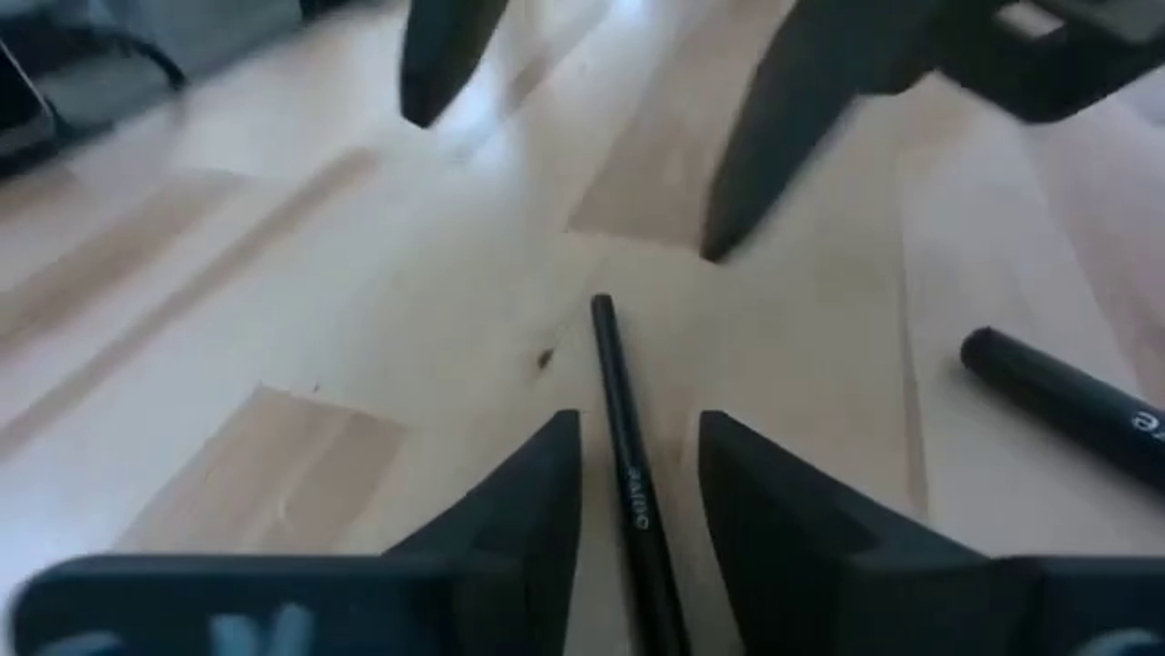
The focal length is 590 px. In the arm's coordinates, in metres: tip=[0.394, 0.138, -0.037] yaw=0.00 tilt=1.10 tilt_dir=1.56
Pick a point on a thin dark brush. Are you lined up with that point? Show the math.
Thin dark brush: pixel (621, 438)
Spot straight below the gripper: (641, 430)
Offset right in the picture ≈ -0.004 m
Offset up in the picture ≈ -0.002 m
Picture right, in the arm's axes = (cos(yaw), sin(yaw)) = (cos(0.00), sin(0.00)) = (1.000, 0.000)
Picture up, in the arm's axes = (-sin(yaw), cos(yaw)) = (0.000, 1.000)
Move = offset right * picture right + offset up * picture up = -0.004 * (1.000, 0.000) + (-0.002) * (0.000, 1.000) = (-0.004, -0.002) m
New position = tip + move = (0.394, 0.138) + (-0.004, -0.002) = (0.390, 0.136) m
Distance to move = sqrt((-0.004)^2 + (-0.002)^2) = 0.004 m
Lined up (within 0.02 m)? 0.004 < 0.02, so yes
